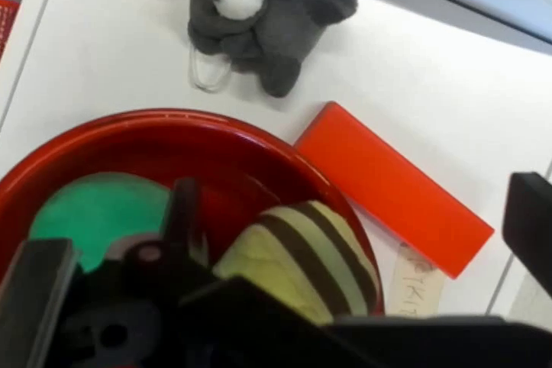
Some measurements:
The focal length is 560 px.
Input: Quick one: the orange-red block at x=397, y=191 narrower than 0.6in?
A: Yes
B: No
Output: B
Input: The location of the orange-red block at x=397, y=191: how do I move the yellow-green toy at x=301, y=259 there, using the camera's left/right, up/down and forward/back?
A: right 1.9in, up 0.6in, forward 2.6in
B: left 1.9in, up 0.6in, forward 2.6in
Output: A
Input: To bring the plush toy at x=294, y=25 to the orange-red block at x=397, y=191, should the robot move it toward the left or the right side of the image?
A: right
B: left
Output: A
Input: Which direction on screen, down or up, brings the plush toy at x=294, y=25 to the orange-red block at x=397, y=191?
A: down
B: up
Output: A
